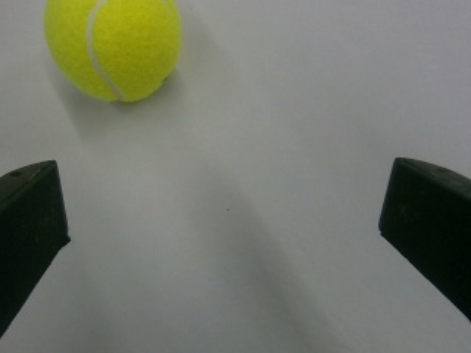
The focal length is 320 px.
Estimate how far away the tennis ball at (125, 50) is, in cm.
14.8
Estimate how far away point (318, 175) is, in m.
0.172
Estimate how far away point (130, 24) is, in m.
0.134
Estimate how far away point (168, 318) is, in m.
0.149
